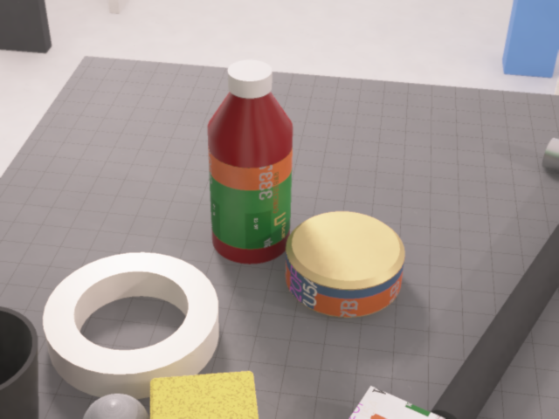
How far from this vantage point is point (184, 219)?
697 mm

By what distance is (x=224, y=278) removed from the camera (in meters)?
0.642

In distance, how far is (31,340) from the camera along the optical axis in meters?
0.490

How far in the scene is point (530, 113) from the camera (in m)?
0.836

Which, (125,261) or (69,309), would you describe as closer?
(69,309)

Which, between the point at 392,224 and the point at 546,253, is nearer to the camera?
the point at 546,253

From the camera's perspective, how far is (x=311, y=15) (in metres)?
2.574

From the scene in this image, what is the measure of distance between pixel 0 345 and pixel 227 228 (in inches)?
7.46

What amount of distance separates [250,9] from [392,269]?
210.6 centimetres

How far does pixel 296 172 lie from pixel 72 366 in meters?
0.285

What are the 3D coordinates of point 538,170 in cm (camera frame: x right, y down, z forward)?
(22.6, -3.4, 76.0)

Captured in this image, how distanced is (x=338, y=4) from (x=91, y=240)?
2089 mm

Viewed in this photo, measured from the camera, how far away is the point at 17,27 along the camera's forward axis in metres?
2.315

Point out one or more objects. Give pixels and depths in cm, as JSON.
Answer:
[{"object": "can", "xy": [344, 264], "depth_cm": 60.3}]

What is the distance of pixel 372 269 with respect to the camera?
0.600 m

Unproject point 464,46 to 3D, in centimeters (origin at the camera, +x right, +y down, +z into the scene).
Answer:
(51.5, -45.4, 242.6)

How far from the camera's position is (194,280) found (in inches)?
23.78

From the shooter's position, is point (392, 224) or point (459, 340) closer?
point (459, 340)
